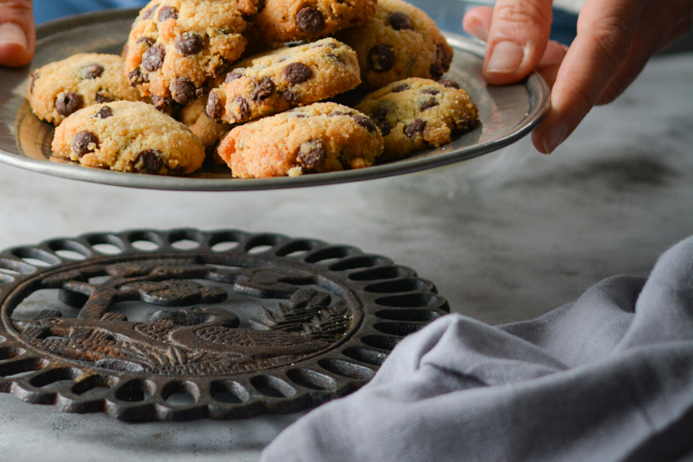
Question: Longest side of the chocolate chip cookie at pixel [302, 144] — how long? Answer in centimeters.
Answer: about 6.9 cm

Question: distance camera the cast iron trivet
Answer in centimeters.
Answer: about 82.0 cm

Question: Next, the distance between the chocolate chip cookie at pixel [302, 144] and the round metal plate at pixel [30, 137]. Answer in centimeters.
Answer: about 13.1 cm

